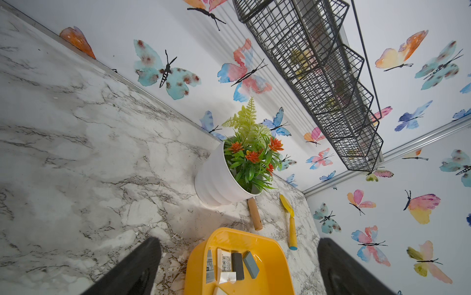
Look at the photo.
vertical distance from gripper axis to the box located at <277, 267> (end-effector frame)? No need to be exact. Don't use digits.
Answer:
thirty centimetres down
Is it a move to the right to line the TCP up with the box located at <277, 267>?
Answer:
yes
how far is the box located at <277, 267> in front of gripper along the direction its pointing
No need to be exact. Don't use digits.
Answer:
sixteen centimetres
